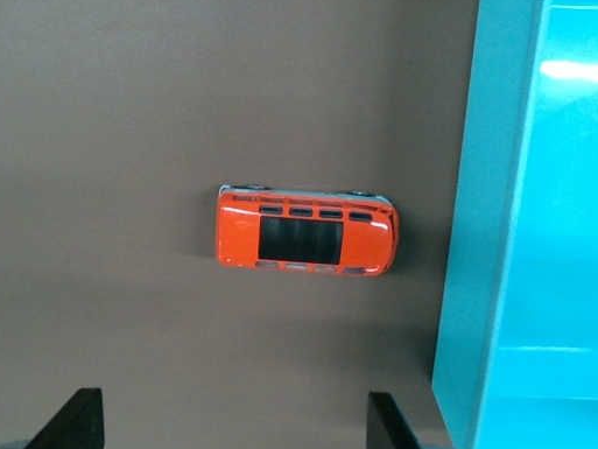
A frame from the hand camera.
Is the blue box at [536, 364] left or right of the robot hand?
right
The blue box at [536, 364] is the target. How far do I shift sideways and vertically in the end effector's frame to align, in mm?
right: 223 and down: 61
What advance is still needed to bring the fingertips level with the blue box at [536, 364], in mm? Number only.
179
